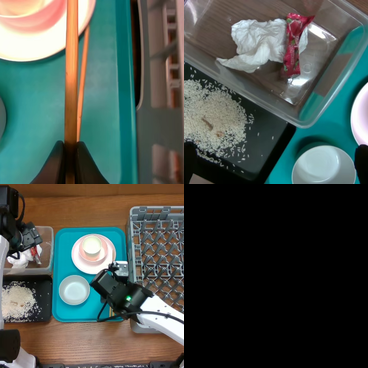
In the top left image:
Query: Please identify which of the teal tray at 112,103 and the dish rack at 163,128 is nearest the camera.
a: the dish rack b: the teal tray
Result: a
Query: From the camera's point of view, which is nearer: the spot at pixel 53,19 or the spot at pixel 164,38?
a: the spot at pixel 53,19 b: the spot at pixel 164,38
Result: b
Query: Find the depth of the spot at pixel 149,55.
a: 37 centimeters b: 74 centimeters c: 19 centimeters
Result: c
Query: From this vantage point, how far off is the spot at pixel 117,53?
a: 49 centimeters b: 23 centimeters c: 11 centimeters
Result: b
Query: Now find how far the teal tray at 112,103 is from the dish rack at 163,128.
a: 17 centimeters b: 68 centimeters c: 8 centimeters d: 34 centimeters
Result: c
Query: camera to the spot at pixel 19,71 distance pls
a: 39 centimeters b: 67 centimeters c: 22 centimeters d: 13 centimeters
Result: c
